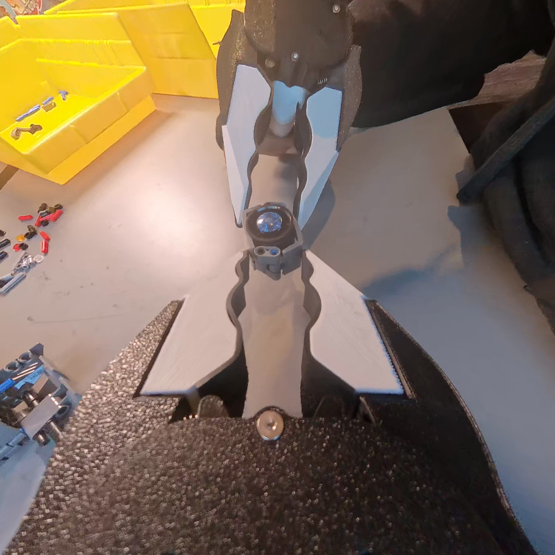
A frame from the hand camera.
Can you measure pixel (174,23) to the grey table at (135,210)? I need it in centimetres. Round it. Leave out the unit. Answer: 24
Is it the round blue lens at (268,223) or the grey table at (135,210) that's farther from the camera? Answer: grey table
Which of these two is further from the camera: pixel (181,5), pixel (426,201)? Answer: pixel (181,5)
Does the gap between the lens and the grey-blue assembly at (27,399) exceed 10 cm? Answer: Yes.
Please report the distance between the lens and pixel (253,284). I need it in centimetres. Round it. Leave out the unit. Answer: 20
